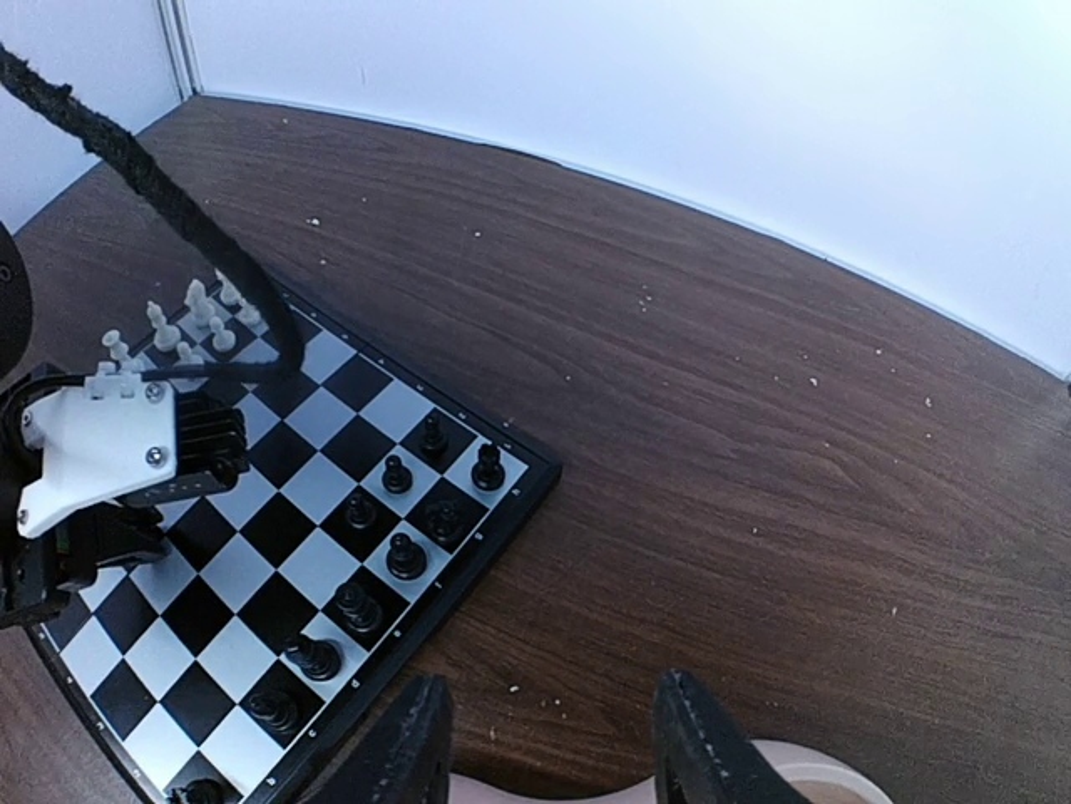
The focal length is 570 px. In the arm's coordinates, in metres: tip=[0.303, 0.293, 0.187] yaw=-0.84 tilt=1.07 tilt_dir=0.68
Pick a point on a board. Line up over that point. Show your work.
Board: pixel (161, 652)
Spot straight below the gripper: (522, 745)
Gap right in the image ≈ -0.180 m
Gap up in the image ≈ 0.021 m
Image right, in the arm's axes = (cos(yaw), sin(yaw)) = (cos(-0.84), sin(-0.84)) = (0.667, -0.745)
Image up, in the arm's axes = (-sin(yaw), cos(yaw)) = (0.745, 0.667)
Move = gap right × image right + gap up × image up = -0.180 × (0.667, -0.745) + 0.021 × (0.745, 0.667) = (-0.104, 0.148) m
New position = tip + move = (0.303, 0.293) + (-0.104, 0.148) = (0.199, 0.441) m
Distance to move = √((-0.104)² + 0.148²) = 0.181 m
Lined up already (within 0.02 m)? 0.181 ≥ 0.02, so no
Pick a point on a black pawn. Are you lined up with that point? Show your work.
Black pawn: pixel (313, 657)
Spot straight below the gripper: (522, 745)
Gap right in the image ≈ -0.094 m
Gap up in the image ≈ 0.030 m
Image right, in the arm's axes = (cos(yaw), sin(yaw)) = (cos(-0.84), sin(-0.84)) = (0.667, -0.745)
Image up, in the arm's axes = (-sin(yaw), cos(yaw)) = (0.745, 0.667)
Move = gap right × image right + gap up × image up = -0.094 × (0.667, -0.745) + 0.030 × (0.745, 0.667) = (-0.040, 0.090) m
New position = tip + move = (0.303, 0.293) + (-0.040, 0.090) = (0.263, 0.383) m
Distance to move = √((-0.040)² + 0.090²) = 0.098 m
Lined up (within 0.02 m)? 0.098 ≥ 0.02, so no
